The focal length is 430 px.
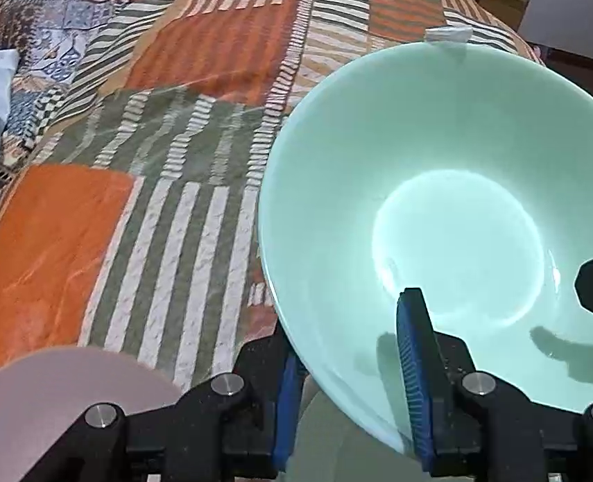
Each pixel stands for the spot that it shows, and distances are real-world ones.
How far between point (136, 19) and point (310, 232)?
58.1 centimetres

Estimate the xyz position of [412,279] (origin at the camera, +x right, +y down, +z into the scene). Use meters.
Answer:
(0.039, 0.013, 0.141)

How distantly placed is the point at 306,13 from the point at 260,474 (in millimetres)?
523

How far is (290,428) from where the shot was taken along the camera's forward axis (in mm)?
79

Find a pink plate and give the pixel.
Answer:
[36, 413]

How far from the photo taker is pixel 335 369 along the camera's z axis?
93 millimetres

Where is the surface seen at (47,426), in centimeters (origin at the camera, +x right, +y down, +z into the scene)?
(-13.6, 10.2, 18.6)

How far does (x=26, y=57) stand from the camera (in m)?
0.699

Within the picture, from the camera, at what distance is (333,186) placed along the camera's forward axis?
0.127 m

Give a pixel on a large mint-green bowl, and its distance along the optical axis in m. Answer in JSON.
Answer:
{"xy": [466, 220], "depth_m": 0.149}

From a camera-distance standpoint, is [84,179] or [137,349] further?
[84,179]

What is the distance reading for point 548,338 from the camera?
13.2cm

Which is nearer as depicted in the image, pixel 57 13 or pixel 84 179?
pixel 84 179

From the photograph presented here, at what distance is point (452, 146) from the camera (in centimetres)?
14.9

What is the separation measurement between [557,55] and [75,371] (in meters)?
2.409

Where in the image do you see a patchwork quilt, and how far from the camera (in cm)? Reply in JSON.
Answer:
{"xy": [188, 52], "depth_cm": 42.2}

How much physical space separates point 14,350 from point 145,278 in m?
0.106

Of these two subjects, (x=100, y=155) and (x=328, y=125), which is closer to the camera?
(x=328, y=125)

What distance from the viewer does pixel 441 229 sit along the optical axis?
5.81 inches

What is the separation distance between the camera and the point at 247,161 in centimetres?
34.7
